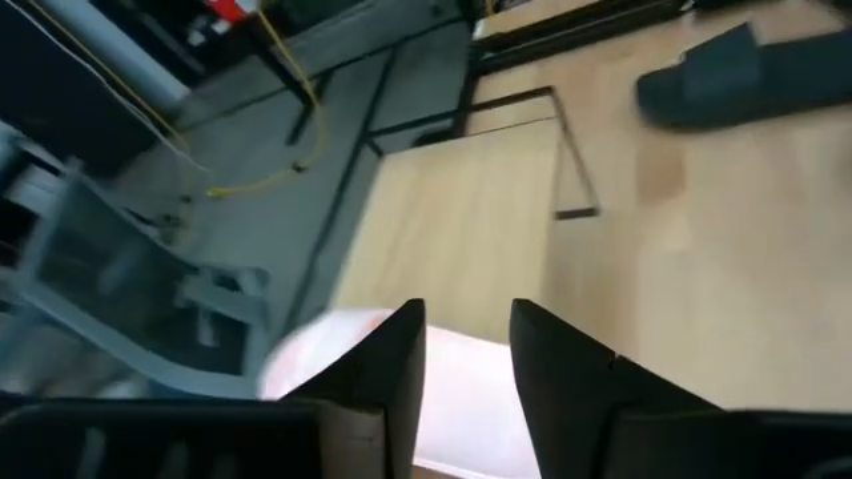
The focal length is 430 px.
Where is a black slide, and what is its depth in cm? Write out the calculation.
Position in the image: (740, 81)
Endpoints: (736, 27), (754, 118)
Size in pixels = √((754 - 736)² + (118 - 27)²) = 93 px
True size ≈ 9.4 cm
Depth = focal length × true size / size in pixels = 430 × 9.4 / 93 = 43.5 cm
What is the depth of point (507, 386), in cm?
24.3
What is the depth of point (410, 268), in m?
0.368
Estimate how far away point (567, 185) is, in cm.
52.3
